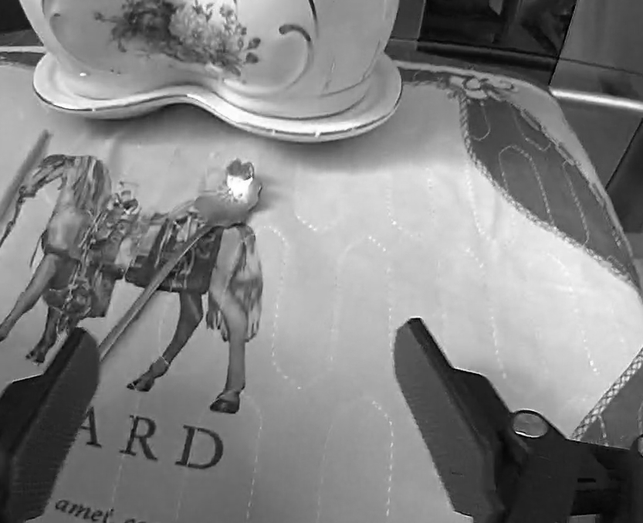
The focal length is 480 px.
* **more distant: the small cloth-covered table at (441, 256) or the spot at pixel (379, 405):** The small cloth-covered table at (441, 256).
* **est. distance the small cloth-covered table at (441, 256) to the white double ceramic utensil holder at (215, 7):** 12 centimetres.
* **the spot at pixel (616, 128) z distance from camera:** 59 centimetres.
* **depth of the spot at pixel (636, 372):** 15 centimetres.
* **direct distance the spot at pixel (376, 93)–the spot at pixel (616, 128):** 58 centimetres.
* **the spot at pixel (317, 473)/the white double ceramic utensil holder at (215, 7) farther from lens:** The white double ceramic utensil holder at (215, 7).
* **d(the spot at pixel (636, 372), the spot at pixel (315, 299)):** 13 centimetres.
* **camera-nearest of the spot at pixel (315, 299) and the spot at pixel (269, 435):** The spot at pixel (269, 435).
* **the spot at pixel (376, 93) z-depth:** 21 centimetres.
